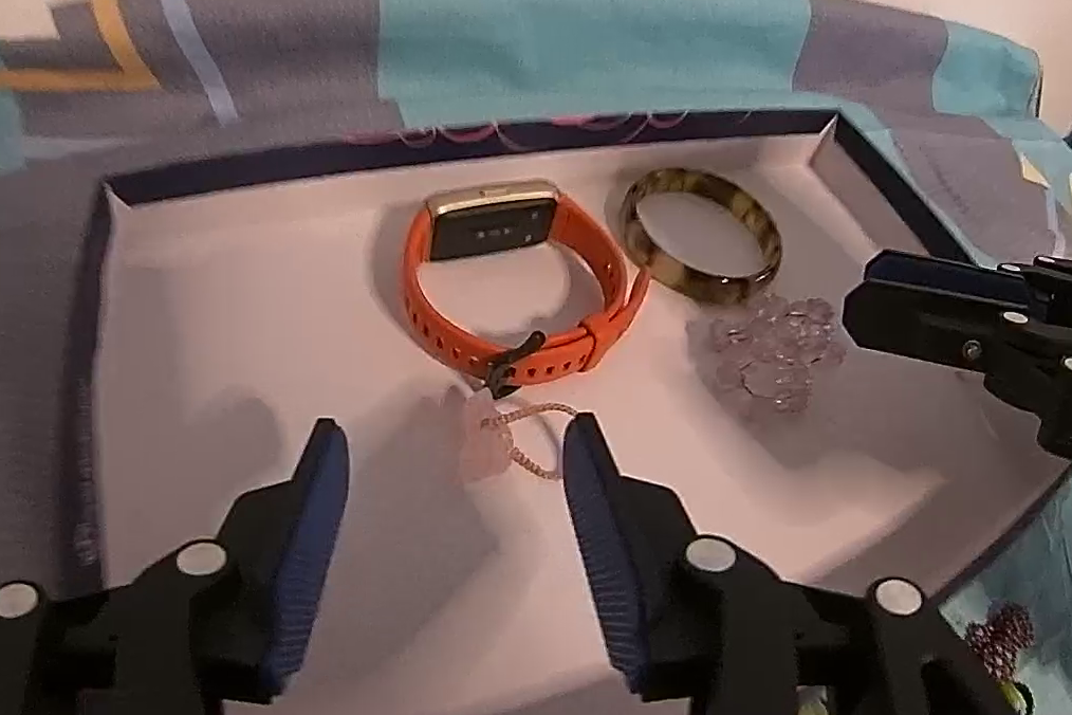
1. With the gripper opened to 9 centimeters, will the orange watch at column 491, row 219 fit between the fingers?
Yes
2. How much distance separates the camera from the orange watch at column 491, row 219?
19.6 centimeters
